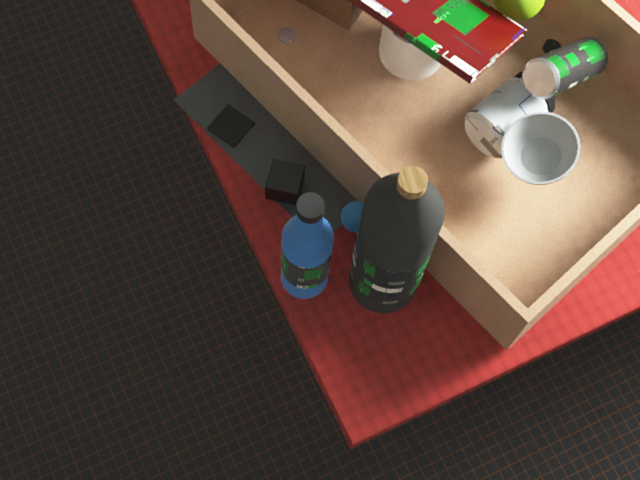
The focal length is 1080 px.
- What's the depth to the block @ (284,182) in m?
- Roughly 1.37 m.
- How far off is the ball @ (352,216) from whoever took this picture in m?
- About 1.36 m.
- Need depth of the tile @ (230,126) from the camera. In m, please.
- 1.44 m, roughly.
